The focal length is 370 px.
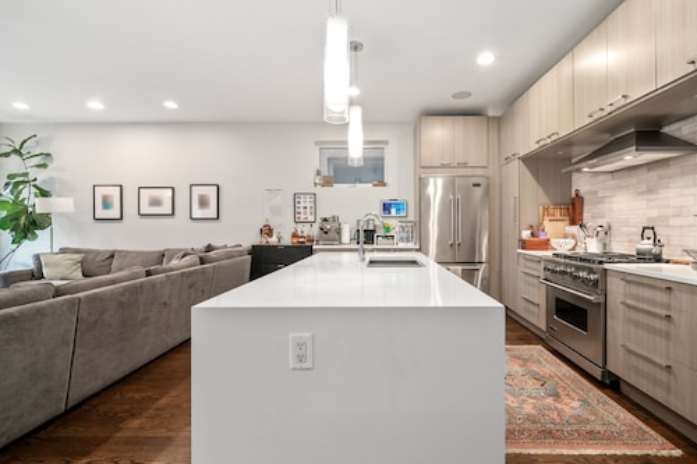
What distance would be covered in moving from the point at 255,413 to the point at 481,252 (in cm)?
400

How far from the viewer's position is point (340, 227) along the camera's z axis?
18.1ft

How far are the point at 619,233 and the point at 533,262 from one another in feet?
2.63

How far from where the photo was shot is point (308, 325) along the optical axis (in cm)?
117

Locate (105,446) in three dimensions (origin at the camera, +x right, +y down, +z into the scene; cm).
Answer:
(-124, 111, 204)

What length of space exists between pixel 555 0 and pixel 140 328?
12.8ft

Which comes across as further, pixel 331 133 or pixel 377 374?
pixel 331 133

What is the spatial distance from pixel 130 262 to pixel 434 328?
5.42 metres

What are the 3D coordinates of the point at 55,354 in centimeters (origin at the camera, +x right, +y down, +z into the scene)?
(-162, 68, 223)

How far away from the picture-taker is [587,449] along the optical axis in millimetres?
1745

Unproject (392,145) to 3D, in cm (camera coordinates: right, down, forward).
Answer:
(71, -133, 564)

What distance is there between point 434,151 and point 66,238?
5.76 meters

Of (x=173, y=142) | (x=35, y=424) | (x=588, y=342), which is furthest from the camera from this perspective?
(x=173, y=142)

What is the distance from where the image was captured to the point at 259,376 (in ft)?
3.88

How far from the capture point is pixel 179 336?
3.59m

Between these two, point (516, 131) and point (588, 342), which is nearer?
point (588, 342)

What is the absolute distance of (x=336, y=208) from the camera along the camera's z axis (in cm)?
576

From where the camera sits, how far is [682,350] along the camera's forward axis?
1754 mm

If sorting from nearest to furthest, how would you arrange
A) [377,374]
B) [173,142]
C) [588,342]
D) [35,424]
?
[377,374] < [35,424] < [588,342] < [173,142]

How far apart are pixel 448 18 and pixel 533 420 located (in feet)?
9.45

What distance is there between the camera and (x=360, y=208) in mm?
5718

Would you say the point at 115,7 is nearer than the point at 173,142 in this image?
Yes

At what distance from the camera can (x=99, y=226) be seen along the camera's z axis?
612 centimetres
